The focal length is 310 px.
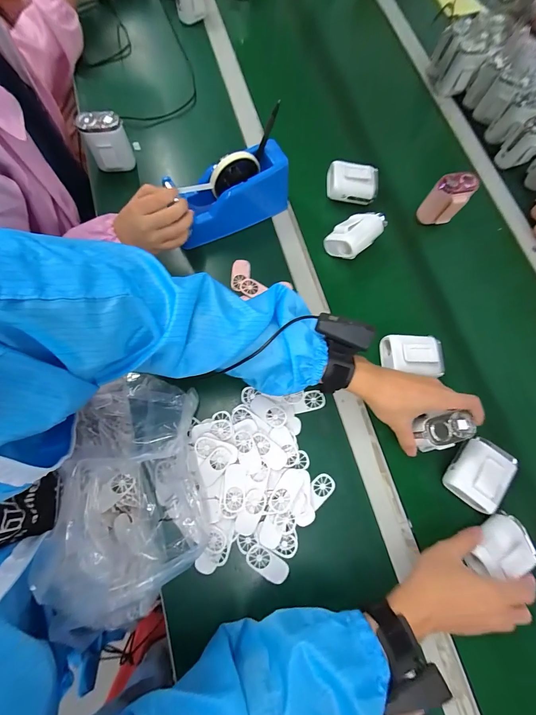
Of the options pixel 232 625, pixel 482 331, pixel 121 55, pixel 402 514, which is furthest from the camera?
pixel 121 55

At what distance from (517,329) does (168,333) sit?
0.63 meters

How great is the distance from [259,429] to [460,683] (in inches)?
15.60

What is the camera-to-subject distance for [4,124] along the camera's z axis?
362 mm

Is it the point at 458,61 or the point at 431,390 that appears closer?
the point at 431,390

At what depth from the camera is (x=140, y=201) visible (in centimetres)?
41.4

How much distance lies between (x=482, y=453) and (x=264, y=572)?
33.4 cm

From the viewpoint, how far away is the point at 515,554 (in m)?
0.39

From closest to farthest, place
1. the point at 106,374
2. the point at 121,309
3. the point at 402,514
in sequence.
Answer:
the point at 121,309 → the point at 106,374 → the point at 402,514

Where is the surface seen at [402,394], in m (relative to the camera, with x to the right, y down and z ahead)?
(0.165, 0.045, 0.380)

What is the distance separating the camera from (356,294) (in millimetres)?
597

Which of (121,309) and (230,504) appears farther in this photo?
(230,504)

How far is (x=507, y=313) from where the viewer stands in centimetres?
58.7

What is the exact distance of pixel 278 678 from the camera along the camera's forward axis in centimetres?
28.0

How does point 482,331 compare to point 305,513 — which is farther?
point 482,331

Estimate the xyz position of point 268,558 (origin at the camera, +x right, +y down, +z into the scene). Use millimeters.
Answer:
(1, 261, 403)

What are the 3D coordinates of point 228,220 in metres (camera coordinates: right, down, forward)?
(-0.067, -0.230, 0.521)

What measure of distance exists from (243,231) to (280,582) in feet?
1.78

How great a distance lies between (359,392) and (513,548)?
0.28m

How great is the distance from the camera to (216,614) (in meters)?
0.39

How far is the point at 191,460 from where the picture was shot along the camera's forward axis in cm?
42.4

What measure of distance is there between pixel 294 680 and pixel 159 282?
0.40 meters

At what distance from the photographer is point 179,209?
42.3 cm
